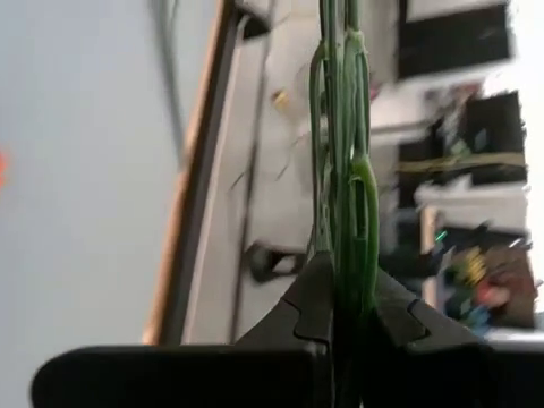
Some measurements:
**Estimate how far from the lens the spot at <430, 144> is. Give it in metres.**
Approximately 2.92 meters.

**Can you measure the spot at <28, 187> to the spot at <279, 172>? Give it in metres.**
About 2.24 meters apart.

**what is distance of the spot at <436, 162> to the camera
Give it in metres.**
Looks like 2.78 meters.

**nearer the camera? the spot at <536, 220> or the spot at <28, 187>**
The spot at <28, 187>, I think.

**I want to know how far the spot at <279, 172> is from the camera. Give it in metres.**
The depth is 2.50 meters.

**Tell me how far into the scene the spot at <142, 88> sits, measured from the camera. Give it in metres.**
Maybe 0.37 meters.

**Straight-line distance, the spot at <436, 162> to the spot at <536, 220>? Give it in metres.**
Looks like 1.30 meters.

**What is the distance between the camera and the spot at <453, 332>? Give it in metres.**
I'd estimate 0.06 meters.

